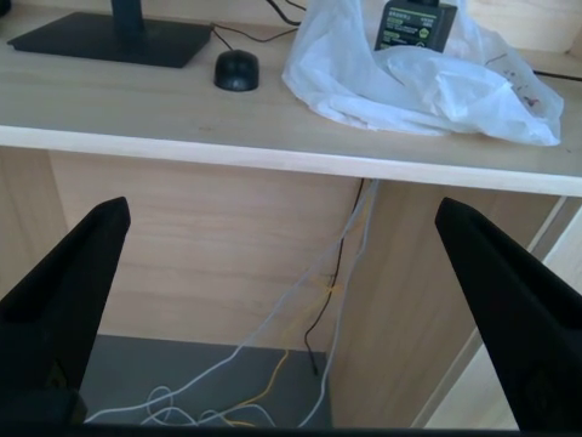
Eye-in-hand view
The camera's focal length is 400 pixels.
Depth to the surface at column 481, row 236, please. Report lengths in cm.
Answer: 11.5
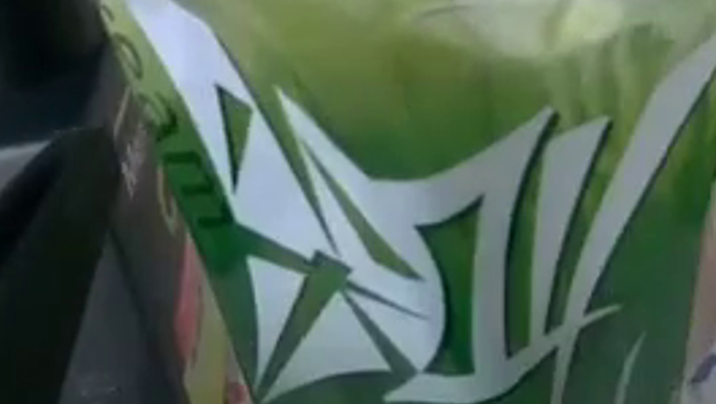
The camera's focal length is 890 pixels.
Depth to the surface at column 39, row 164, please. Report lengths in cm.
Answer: 11.2
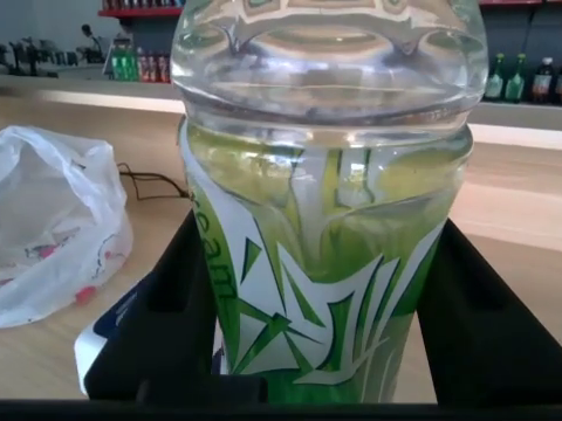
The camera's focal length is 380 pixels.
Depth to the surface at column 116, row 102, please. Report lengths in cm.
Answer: 58.4
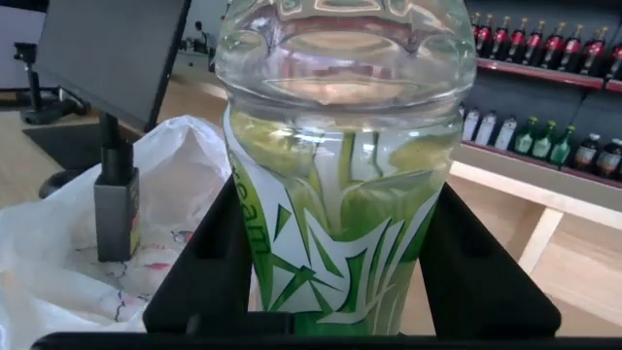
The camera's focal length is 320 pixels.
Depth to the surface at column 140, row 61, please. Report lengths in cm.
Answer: 51.9
